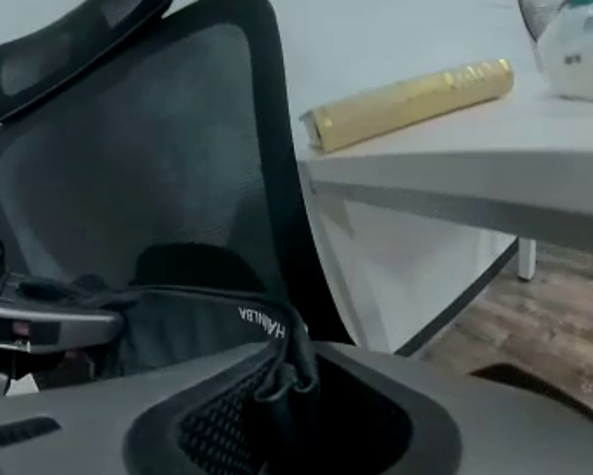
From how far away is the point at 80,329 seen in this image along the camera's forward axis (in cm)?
16.1

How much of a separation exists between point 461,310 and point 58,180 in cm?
120.0

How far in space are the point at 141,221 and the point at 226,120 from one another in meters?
0.155

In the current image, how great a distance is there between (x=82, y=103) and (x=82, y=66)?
2.04 inches

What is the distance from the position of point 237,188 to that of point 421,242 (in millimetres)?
606

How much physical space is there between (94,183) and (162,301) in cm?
20.2

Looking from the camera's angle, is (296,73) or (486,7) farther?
(486,7)

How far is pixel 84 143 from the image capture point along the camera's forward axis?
0.276 m

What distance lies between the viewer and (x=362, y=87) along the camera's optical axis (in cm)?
54.2

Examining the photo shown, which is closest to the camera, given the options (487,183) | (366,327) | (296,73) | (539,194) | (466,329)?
(539,194)

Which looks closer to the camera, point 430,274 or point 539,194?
point 539,194

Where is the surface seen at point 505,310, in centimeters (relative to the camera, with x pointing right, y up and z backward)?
(78.6, -28.8, -83.0)

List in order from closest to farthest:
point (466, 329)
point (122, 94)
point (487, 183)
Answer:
1. point (487, 183)
2. point (122, 94)
3. point (466, 329)

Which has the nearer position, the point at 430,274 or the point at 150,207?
the point at 150,207

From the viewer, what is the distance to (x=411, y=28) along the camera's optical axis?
1.871 feet

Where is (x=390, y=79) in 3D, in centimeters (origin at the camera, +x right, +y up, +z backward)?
(23.5, 39.2, -56.7)

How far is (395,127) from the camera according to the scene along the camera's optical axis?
22.5 cm

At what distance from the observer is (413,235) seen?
0.688 metres

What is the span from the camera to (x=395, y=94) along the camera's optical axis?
8.44 inches

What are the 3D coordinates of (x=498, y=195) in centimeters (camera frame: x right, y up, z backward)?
(8.4, 1.6, -9.3)

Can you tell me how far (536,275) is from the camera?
86.3 centimetres

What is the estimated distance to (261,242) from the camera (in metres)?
0.277

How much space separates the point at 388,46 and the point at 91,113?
66.7 centimetres
